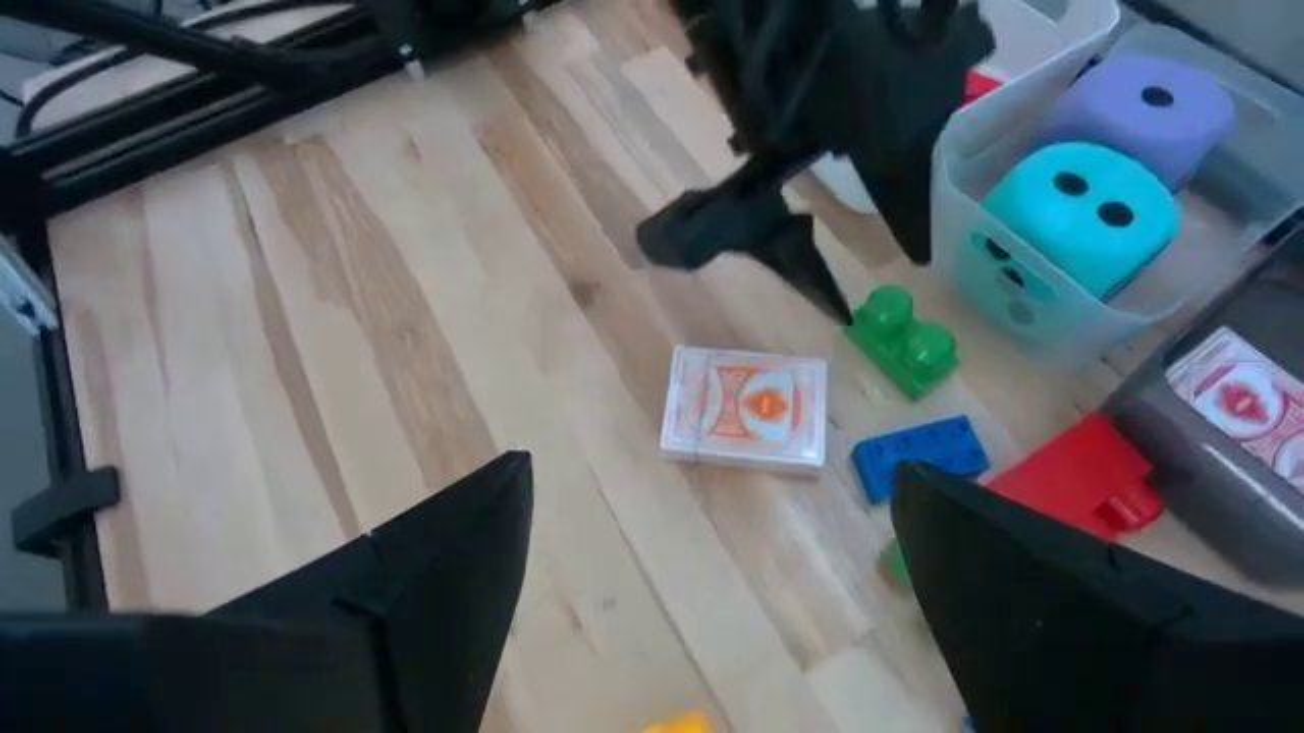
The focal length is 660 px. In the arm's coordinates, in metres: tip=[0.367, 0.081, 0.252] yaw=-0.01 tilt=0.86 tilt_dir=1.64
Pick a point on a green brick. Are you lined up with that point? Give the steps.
Green brick: pixel (907, 345)
Spot straight below the gripper: (722, 646)
Gap right in the picture ≈ 0.114 m
Gap up in the picture ≈ 0.159 m
Picture right, in the arm's axes = (cos(yaw), sin(yaw)) = (cos(-0.01), sin(-0.01)) = (1.000, -0.010)
Picture up, in the arm's axes = (-sin(yaw), cos(yaw)) = (0.010, 1.000)
Move = gap right × picture right + gap up × picture up = 0.114 × (1.000, -0.010) + 0.159 × (0.010, 1.000) = (0.116, 0.158) m
New position = tip + move = (0.367, 0.081) + (0.116, 0.158) = (0.483, 0.239) m
Length of the move = √(0.116² + 0.158²) = 0.196 m
Lined up (within 0.02 m)? 0.196 ≥ 0.02, so no
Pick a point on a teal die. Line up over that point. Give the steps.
Teal die: pixel (1080, 200)
Spot straight below the gripper: (722, 646)
Gap right in the picture ≈ 0.198 m
Gap up in the picture ≈ 0.208 m
Picture right, in the arm's axes = (cos(yaw), sin(yaw)) = (cos(-0.01), sin(-0.01)) = (1.000, -0.010)
Picture up, in the arm's axes = (-sin(yaw), cos(yaw)) = (0.010, 1.000)
Move = gap right × picture right + gap up × picture up = 0.198 × (1.000, -0.010) + 0.208 × (0.010, 1.000) = (0.200, 0.206) m
New position = tip + move = (0.367, 0.081) + (0.200, 0.206) = (0.567, 0.287) m
Length of the move = √(0.200² + 0.206²) = 0.287 m
Already lined up (within 0.02 m)? 0.287 ≥ 0.02, so no
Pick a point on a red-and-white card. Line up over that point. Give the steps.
Red-and-white card: pixel (1247, 396)
Spot straight below the gripper: (722, 646)
Gap right in the picture ≈ 0.274 m
Gap up in the picture ≈ 0.113 m
Picture right, in the arm's axes = (cos(yaw), sin(yaw)) = (cos(-0.01), sin(-0.01)) = (1.000, -0.010)
Picture up, in the arm's axes = (-sin(yaw), cos(yaw)) = (0.010, 1.000)
Move = gap right × picture right + gap up × picture up = 0.274 × (1.000, -0.010) + 0.113 × (0.010, 1.000) = (0.275, 0.110) m
New position = tip + move = (0.367, 0.081) + (0.275, 0.110) = (0.642, 0.191) m
Length of the move = √(0.275² + 0.110²) = 0.296 m
Already lined up (within 0.02 m)? 0.296 ≥ 0.02, so no
